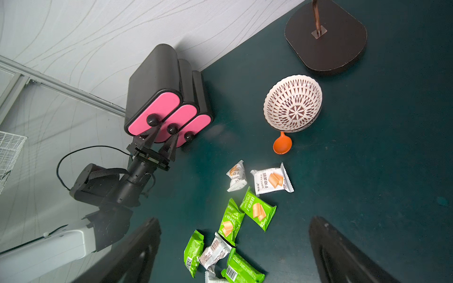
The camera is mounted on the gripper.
The lateral offset of the white biscuit-printed packet at pixel (x=271, y=179) from the gripper fingertips is 0.086 m right.
Straight-line range from the fingertips to the patterned bowl at pixel (x=293, y=101): 0.325 m.
Horizontally, the orange spoon at pixel (x=283, y=143) is offset from the gripper to the right.
